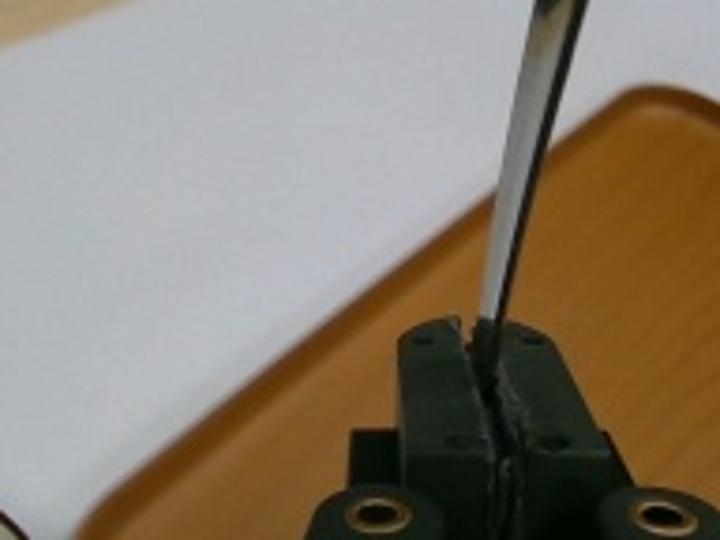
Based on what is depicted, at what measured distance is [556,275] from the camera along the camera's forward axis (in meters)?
0.326

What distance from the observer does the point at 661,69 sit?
0.461 metres

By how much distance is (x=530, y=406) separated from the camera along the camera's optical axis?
0.087 m

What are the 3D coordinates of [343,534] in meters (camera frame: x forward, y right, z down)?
(0.068, -0.001, 0.023)

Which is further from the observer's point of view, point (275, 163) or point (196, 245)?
point (275, 163)

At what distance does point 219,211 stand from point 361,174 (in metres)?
0.067

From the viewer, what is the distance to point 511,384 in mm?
93

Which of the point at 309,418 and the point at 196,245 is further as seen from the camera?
the point at 196,245

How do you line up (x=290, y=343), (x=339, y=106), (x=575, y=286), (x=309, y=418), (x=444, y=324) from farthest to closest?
(x=339, y=106)
(x=575, y=286)
(x=290, y=343)
(x=309, y=418)
(x=444, y=324)

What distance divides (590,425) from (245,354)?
21.6cm

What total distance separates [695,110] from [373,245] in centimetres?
20.1

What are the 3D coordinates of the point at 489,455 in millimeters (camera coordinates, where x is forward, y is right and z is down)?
(79, 13, 18)

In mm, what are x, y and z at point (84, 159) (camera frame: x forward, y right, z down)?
(356, -117, -46)

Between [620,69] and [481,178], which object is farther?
[620,69]

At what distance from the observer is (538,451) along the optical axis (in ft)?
0.255

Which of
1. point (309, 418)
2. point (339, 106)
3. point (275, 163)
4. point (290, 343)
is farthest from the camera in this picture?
point (339, 106)

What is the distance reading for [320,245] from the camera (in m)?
0.333

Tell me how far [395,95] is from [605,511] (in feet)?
1.184

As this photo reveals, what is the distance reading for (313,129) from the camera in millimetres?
387

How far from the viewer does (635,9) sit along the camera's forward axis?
510 millimetres

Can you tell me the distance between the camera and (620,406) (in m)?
0.279

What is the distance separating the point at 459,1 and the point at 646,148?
0.520ft

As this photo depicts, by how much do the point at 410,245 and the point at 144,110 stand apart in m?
0.143
